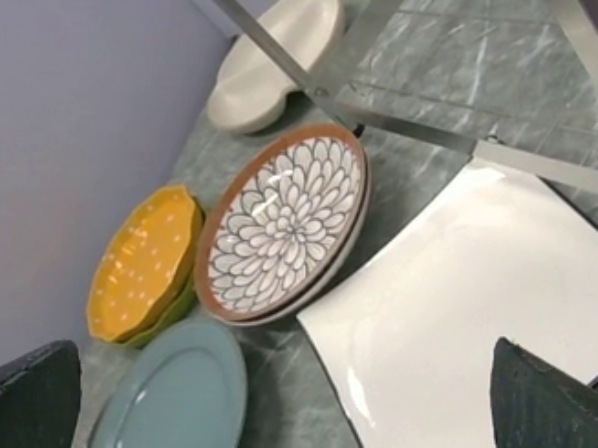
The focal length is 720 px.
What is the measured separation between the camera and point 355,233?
583mm

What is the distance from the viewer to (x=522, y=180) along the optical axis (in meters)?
0.517

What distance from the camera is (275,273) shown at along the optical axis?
657 mm

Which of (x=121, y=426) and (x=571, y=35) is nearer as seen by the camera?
(x=571, y=35)

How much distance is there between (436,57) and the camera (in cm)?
70.3

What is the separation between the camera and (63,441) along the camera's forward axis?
138 mm

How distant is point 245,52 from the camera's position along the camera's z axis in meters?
0.941

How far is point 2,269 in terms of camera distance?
0.862 m

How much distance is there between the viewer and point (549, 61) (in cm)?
59.2

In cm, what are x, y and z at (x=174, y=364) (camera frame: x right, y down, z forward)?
(-11.8, 13.4, 67.5)

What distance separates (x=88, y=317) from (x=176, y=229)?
5.85 inches

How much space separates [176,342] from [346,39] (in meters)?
0.332

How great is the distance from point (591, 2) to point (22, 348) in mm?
773

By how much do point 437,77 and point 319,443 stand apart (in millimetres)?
357

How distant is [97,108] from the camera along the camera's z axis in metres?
0.966

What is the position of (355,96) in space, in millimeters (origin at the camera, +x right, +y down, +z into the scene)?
(59, -133, 762)

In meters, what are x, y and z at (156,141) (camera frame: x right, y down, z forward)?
(-0.200, -0.115, 1.023)

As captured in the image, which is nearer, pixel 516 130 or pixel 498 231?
pixel 498 231

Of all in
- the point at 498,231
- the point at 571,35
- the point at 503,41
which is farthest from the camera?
the point at 503,41

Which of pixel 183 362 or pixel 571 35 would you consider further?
pixel 183 362

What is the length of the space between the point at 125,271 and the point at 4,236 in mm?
153

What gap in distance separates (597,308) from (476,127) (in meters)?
0.229

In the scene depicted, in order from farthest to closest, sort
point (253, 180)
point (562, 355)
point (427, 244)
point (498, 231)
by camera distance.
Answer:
point (253, 180) → point (427, 244) → point (498, 231) → point (562, 355)
